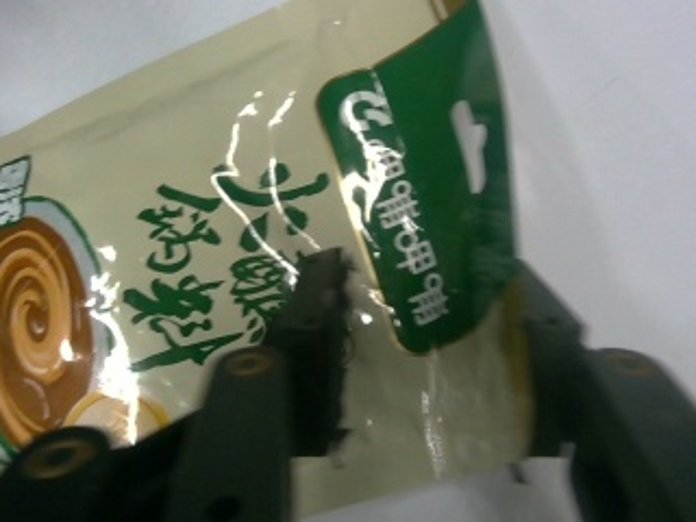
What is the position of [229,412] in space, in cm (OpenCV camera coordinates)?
(-1.5, 2.0, 6.2)

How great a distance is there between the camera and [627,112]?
4.37 inches

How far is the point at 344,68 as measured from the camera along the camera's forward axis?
12.1cm

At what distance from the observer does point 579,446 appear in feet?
0.224

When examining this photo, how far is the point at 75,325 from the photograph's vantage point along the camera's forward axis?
4.67 inches

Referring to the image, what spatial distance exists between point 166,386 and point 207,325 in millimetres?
17

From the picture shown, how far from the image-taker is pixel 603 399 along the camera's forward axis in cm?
6.2

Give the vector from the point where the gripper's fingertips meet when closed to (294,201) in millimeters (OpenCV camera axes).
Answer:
(-27, -23, 5)

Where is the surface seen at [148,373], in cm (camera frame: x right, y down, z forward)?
(-4.7, 2.7, 11.4)

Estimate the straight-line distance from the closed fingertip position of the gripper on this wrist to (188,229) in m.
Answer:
0.056

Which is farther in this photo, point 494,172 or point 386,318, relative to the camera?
point 494,172

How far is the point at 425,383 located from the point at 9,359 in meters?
0.105

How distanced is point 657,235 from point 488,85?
0.176 feet

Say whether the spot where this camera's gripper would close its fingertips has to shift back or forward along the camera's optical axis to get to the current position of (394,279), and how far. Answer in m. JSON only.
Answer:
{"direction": "back", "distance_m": 0.021}

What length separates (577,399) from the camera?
68mm

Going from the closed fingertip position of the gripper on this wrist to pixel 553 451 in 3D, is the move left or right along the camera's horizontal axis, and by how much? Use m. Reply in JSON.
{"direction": "right", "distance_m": 0.020}

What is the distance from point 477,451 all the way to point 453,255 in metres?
0.036

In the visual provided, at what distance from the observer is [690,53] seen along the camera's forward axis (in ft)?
0.360

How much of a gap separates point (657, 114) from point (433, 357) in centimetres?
8.2

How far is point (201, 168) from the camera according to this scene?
0.123 metres

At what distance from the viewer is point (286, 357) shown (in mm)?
74

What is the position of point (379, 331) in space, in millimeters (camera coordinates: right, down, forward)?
(6, 14, 91)

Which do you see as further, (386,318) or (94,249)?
(94,249)

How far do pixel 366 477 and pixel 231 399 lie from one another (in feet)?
0.123
